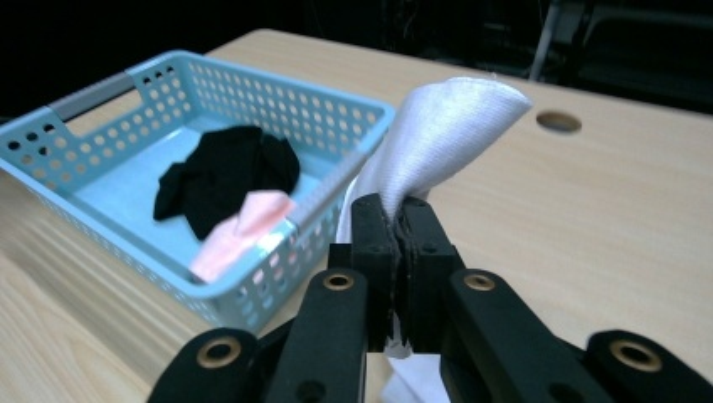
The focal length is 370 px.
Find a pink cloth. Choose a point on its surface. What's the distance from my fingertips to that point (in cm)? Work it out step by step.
Where the fingertips would meet: pixel (384, 222), depth ≈ 11.2 cm
Pink cloth: pixel (239, 230), depth ≈ 29.6 cm
Ahead = object depth − fingertip depth = 29.6 − 11.2 = 18.4 cm
Right of the fingertips ≈ -10.3 cm
Down from the fingertips ≈ 1.8 cm
Total distance = √(ahead² + right² + down²) = √(18.4² + (-10.3)² + 1.8²) = 21.2 cm
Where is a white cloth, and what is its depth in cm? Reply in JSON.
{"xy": [438, 140], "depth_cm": 9.4}
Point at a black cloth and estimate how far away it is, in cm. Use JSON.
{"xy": [227, 172], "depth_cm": 34.8}
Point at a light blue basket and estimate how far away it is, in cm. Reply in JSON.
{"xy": [101, 89], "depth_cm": 36.3}
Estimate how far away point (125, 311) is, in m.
0.273
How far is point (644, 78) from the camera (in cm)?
90.8
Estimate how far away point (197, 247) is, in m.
0.313
